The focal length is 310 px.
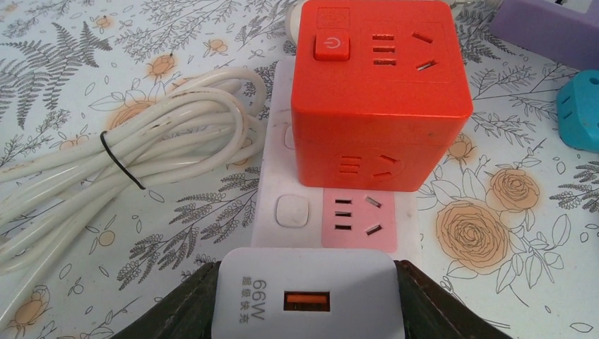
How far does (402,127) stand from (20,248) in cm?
18.1

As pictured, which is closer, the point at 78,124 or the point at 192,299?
the point at 192,299

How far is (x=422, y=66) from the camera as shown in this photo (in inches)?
4.13

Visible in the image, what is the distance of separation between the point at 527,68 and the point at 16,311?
349 mm

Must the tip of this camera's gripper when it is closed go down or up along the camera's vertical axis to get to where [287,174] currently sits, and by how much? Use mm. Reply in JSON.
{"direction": "up", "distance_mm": 32}

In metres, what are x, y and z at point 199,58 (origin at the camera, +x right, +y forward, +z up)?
(-0.078, 0.236, 0.085)

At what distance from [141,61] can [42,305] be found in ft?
0.573

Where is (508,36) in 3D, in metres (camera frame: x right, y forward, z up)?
(0.156, 0.228, 0.100)

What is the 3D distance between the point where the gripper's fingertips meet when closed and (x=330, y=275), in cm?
1.3

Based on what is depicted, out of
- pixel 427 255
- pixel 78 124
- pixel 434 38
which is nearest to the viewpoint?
pixel 434 38

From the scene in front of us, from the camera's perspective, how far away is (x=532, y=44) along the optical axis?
0.728 feet

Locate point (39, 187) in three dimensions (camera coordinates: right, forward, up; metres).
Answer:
(-0.130, 0.151, -0.009)

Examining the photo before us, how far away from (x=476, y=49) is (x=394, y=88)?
0.175 metres

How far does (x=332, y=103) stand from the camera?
0.100 meters

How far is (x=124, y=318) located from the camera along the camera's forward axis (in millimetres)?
155

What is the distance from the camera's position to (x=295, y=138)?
0.114 metres

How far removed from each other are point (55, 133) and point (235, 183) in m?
0.136

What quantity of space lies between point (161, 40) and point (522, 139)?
0.274 meters

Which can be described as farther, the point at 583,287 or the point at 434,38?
the point at 583,287

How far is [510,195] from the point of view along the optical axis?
177 mm

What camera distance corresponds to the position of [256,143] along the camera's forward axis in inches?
7.41

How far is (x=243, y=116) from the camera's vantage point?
0.567ft

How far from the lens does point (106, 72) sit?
0.233 m

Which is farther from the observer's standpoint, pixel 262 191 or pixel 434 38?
pixel 262 191

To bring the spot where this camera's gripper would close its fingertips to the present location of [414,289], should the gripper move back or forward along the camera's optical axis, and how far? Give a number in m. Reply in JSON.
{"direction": "back", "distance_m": 0.022}

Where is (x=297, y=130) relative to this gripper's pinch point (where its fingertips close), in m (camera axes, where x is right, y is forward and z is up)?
(-0.003, 0.013, 0.048)

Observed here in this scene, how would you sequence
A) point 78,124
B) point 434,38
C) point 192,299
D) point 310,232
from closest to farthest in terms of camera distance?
1. point 192,299
2. point 434,38
3. point 310,232
4. point 78,124
